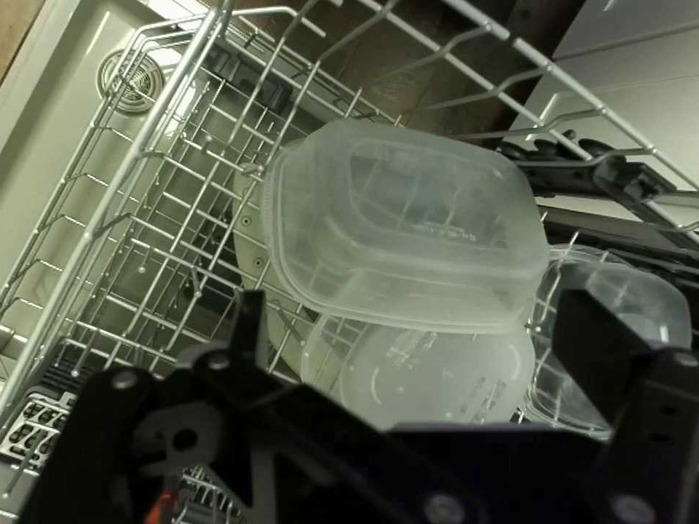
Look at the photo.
- the plastic bowl at [405, 218] observed depth (millimeters): 351
- farther item, the dish washing rack at [92, 231] vs the smaller pale dish at [435, 378]: smaller pale dish
- Euclidean the plastic bowl at [405, 218]–the smaller pale dish at [435, 378] (millimeters): 122
- closer: point [587, 211] or point [309, 204]: point [309, 204]
- point [340, 255] depth (from camera) (millimeters): 331
- point [293, 201] depth (from camera) (millimeters): 358
